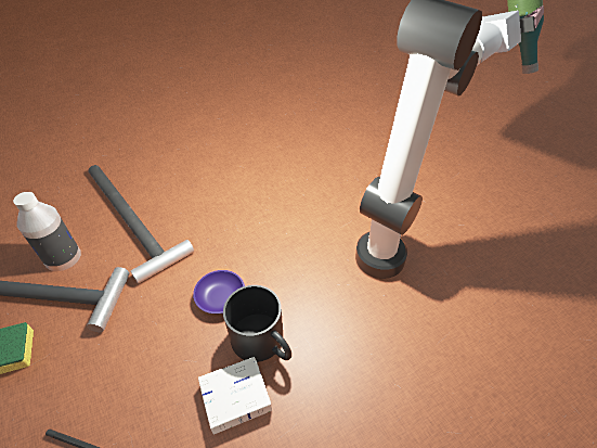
Prompt: How far does the camera sit from the bottle near 46,232? Use a full sentence.
Response: The bottle near 46,232 sits 742 mm from the camera.

Prompt: Distance from the pencil near 90,447 to the hammer near 59,294? Use a full sentence.
Response: Going straight from the hammer near 59,294 to the pencil near 90,447 covers 259 mm.

Prompt: What's the spatial distance between the surface at 403,246 and the bottle near 46,232? Use a full sentence.
Response: distance from the surface at 403,246 to the bottle near 46,232 is roughly 602 mm

Prompt: What's nearer the camera in this picture, the hammer near 59,294 or the pencil near 90,447? Use a full sentence.
Response: Of the hammer near 59,294 and the pencil near 90,447, the shallower in depth is the pencil.

Prompt: Give me the range from the camera to the surface at 264,324. Use a full sentence.
Response: The distance between the lens and the surface at 264,324 is 729 mm.

Prompt: Compare the surface at 337,204 with the surface at 87,432: which one is closer to the camera? Use a full sentence.
Response: Of the surface at 337,204 and the surface at 87,432, the lower depth value goes to the surface at 87,432.

